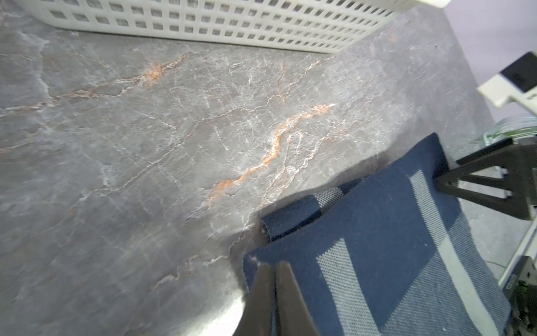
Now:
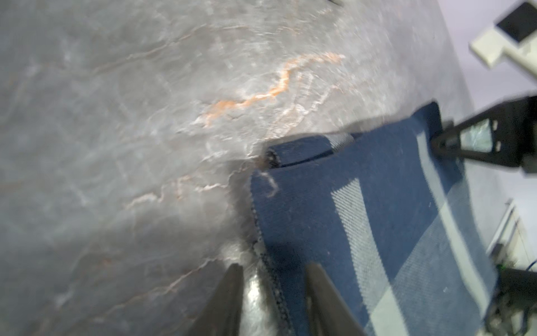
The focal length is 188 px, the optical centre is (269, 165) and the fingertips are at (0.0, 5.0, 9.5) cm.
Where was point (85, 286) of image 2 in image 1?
out of view
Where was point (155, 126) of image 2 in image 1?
[170, 219]
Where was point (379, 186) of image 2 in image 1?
[366, 239]
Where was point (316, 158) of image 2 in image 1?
[302, 225]
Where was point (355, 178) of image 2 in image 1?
[340, 238]
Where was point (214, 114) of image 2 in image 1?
[215, 196]
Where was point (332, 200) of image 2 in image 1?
[317, 264]
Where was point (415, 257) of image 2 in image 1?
[408, 300]
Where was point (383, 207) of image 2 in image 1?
[371, 259]
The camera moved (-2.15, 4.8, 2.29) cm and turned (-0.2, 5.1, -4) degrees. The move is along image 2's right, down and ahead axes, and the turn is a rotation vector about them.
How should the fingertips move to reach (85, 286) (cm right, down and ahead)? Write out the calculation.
Match in image 1: out of view, so can't triangulate
Estimated depth ≈ 7.6 cm
Right of the camera ≈ -7.5 cm
Down from the camera ≈ 4.6 cm
Offset = (right, down, depth) - fingertips = (-7.5, 4.6, 7.6) - (0.0, 5.0, 9.5) = (-7.5, -0.4, -1.9) cm
Is that point where the fingertips would close? no
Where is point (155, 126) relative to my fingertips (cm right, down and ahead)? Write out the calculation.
Match in image 1: (170, 219)
Lens distortion: small, but non-square pixels can throw off triangulation
Estimated depth ≈ 10.0 cm
Right of the camera ≈ -6.1 cm
Down from the camera ≈ -1.9 cm
Offset = (right, down, depth) - fingertips = (-6.1, -1.9, 10.0) - (0.0, 5.0, 9.5) = (-6.1, -6.9, 0.5) cm
Is that point where the fingertips would close? no
